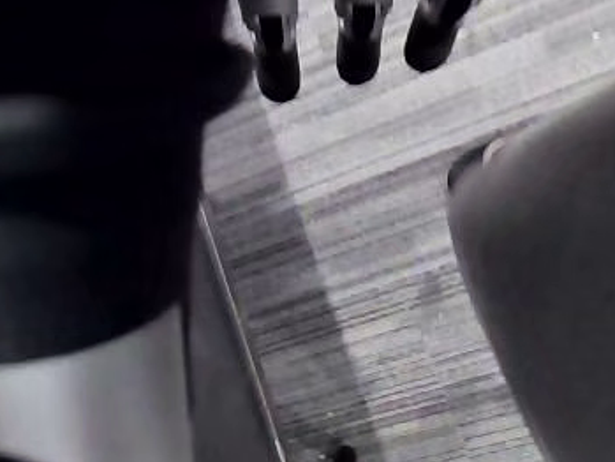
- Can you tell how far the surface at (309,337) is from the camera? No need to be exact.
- 26 inches
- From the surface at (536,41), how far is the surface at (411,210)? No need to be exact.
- 9 inches
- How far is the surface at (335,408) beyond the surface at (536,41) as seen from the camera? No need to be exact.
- 4 inches
